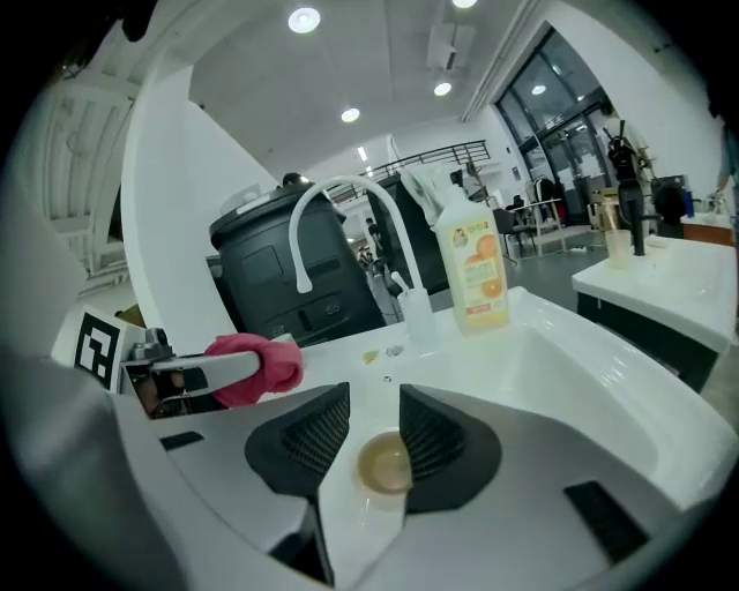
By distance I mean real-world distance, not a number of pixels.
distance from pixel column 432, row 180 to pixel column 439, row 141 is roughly 244.1 inches
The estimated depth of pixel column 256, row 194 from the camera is 60.6 inches.
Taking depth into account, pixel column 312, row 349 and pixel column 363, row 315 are 11.1 inches apart.
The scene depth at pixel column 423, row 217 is 30.6 inches.
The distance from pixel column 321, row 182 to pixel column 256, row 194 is 78.3 inches.
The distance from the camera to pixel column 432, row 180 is 23.8 inches.
